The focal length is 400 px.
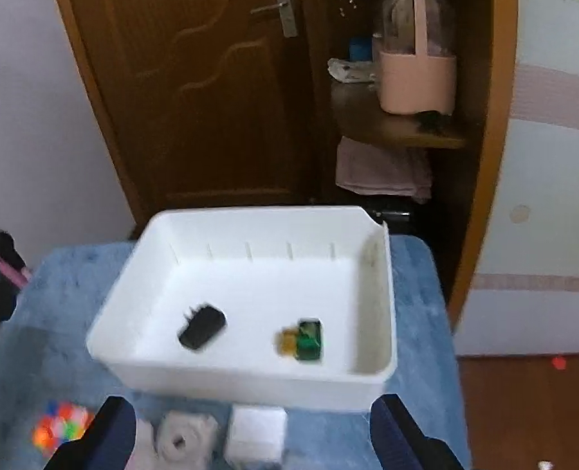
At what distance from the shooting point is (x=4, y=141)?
0.91 metres

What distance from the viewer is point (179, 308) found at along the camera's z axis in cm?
49.0

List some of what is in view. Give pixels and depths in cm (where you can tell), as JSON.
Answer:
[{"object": "white square block", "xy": [257, 431], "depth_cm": 32.7}, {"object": "brown door", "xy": [197, 36], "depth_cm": 117.8}, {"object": "pink basket", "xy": [416, 81], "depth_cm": 76.7}, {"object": "colour cube", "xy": [62, 425], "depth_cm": 31.4}, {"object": "black plug adapter", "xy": [202, 328], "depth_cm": 43.5}, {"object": "white bin", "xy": [384, 306]}]

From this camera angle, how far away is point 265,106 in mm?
1325

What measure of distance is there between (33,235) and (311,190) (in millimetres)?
1000

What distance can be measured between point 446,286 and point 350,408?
0.68 meters

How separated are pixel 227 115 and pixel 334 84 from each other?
0.47 meters

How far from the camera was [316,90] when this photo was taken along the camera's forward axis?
1.25 m

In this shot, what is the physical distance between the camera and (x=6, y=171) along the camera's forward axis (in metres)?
0.92

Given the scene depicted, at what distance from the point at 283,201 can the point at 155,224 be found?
1074 millimetres

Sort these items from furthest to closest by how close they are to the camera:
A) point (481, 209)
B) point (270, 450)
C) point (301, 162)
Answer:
point (301, 162) > point (481, 209) > point (270, 450)

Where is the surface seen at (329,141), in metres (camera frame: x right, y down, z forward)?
(0.139, -0.325, 1.353)

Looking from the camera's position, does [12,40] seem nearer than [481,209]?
No

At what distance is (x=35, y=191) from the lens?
105.3 cm

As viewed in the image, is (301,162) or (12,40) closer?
(12,40)

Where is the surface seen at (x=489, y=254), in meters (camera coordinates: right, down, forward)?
(0.465, 0.032, 0.842)

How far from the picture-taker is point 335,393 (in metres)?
0.33

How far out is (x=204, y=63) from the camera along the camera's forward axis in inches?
48.77
